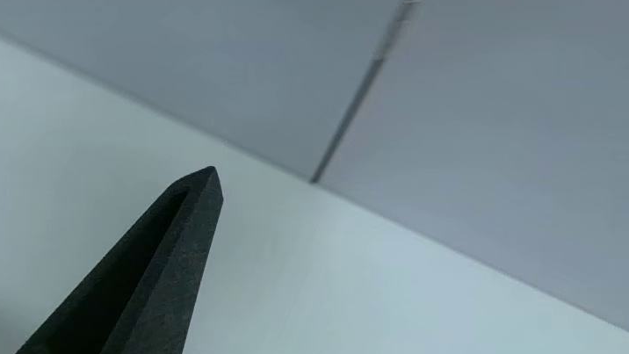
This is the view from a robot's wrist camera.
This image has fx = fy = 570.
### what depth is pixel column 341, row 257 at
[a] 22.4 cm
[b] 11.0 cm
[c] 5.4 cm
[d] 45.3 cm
[d]

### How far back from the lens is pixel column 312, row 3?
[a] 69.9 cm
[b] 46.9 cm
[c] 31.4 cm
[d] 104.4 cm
[c]

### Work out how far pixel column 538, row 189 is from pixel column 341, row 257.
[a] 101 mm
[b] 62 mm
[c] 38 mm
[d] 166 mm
[d]

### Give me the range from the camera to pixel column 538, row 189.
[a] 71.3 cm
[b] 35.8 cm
[b]

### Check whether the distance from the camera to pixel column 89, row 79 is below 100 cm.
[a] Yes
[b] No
[a]

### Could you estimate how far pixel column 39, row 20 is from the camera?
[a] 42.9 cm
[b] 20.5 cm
[a]

